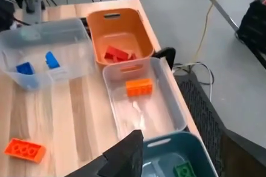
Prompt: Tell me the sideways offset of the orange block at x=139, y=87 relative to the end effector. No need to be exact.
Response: Left 63 mm

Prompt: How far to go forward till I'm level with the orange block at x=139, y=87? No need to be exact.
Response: 371 mm

